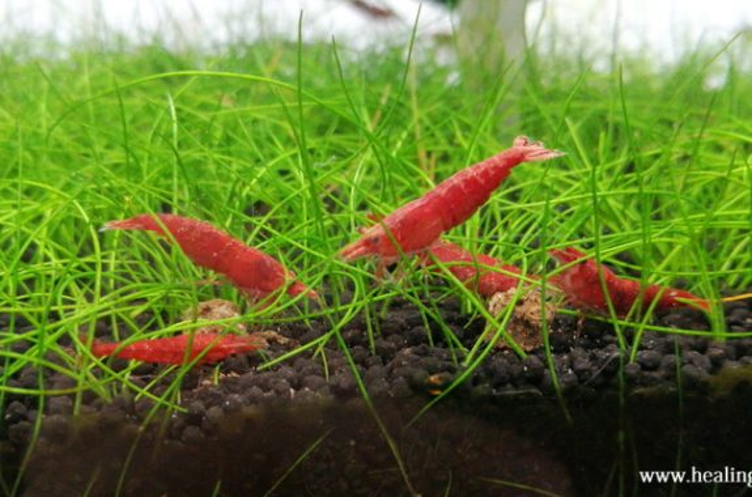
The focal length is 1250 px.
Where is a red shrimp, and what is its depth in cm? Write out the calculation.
Location: (441, 207)
Endpoints: (344, 259), (540, 144)
Size in pixels = √((540 - 344)² + (259 - 144)²) = 227 px
Actual size ≈ 2.3 cm
Depth = focal length × actual size / size in pixels = 1250 × 2.3 / 227 = 12.7 cm
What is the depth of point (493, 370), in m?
0.126
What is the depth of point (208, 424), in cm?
12.1
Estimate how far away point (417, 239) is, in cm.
12.6
